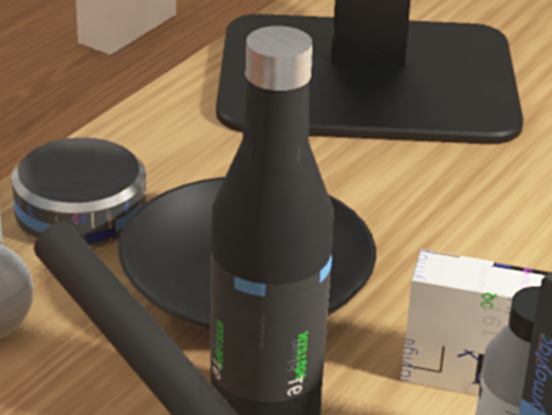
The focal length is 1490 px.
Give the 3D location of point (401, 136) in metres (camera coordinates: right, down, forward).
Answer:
(0.088, -0.050, 1.049)

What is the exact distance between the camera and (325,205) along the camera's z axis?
72.1 cm

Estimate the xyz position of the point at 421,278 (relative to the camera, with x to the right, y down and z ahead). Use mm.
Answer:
(77, 38, 800)

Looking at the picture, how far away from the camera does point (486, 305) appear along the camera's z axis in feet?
2.616

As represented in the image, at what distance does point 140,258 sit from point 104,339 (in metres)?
0.061

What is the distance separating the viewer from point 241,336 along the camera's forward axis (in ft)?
2.438

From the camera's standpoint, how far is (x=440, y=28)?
117.5cm

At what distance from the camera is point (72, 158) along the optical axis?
0.956 metres

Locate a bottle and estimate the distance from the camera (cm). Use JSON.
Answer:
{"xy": [272, 253], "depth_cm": 71.1}

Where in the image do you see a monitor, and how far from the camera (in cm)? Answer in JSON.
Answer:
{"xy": [435, 59], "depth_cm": 113.3}

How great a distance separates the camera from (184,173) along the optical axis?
3.311 ft

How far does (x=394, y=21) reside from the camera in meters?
1.100

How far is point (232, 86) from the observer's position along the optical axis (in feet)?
3.575
